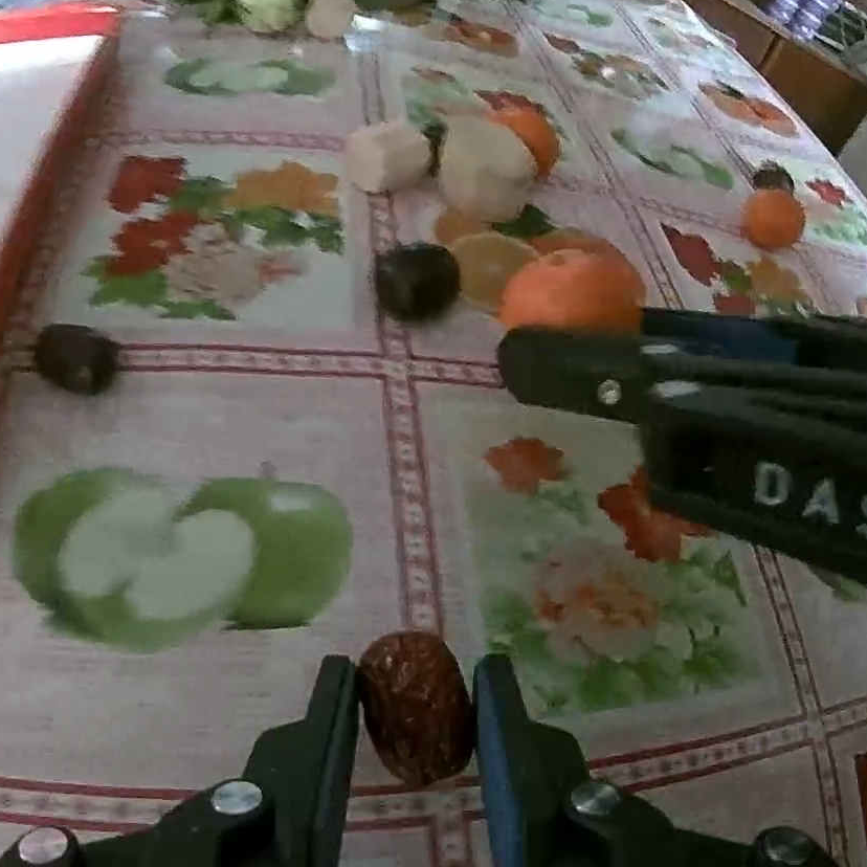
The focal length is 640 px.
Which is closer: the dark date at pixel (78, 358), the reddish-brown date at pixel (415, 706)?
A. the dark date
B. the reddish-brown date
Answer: B
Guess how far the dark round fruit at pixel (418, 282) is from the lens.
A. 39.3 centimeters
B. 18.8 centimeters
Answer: B
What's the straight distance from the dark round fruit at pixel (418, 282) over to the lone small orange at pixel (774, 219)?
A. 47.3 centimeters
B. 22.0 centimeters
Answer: B
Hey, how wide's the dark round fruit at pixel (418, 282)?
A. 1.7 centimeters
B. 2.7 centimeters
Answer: B
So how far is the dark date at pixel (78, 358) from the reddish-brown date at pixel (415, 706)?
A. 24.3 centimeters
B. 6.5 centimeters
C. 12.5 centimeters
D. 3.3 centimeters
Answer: C
